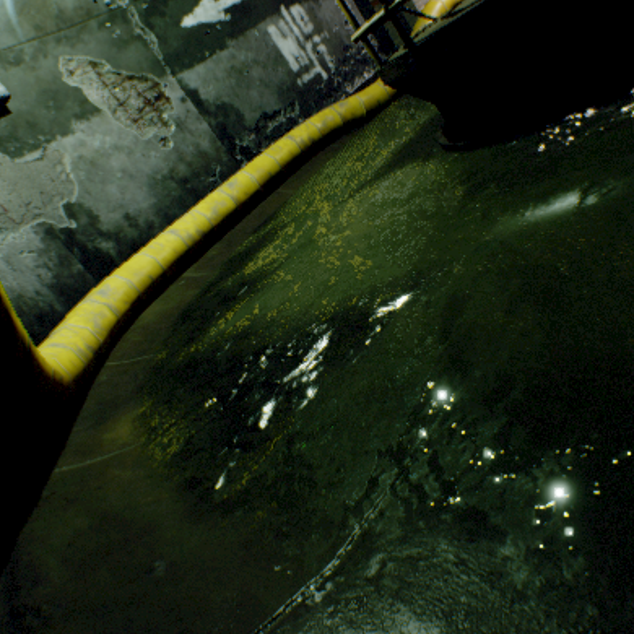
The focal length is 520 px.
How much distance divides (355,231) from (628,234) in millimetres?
2575

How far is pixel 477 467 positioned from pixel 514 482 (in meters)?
0.12

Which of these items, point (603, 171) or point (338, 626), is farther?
point (603, 171)

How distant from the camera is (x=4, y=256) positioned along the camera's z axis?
4.40 metres

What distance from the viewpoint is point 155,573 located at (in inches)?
64.6

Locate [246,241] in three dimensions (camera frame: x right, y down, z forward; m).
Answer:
(-0.82, -0.89, 5.97)

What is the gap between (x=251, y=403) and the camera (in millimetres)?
2604

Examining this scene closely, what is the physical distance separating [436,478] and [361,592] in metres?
0.36

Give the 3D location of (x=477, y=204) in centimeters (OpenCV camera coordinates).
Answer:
(101, -72, 322)

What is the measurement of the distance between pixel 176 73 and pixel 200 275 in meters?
2.91

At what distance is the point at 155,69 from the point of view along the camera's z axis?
6.30 metres

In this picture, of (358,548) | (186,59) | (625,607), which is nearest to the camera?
(625,607)

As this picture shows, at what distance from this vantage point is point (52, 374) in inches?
116

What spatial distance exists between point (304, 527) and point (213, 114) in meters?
6.34

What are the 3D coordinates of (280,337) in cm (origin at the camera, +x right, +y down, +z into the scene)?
(-25, 12, 350)

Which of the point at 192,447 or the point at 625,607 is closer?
the point at 625,607

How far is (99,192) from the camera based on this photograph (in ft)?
18.2

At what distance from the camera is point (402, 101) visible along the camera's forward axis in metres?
7.82

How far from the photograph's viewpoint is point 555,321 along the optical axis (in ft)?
6.23

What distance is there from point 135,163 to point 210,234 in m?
1.22

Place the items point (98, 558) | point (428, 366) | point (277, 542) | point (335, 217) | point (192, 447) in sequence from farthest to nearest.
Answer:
point (335, 217) → point (192, 447) → point (428, 366) → point (98, 558) → point (277, 542)

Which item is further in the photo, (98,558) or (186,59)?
(186,59)

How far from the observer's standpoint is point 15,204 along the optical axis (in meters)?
4.73
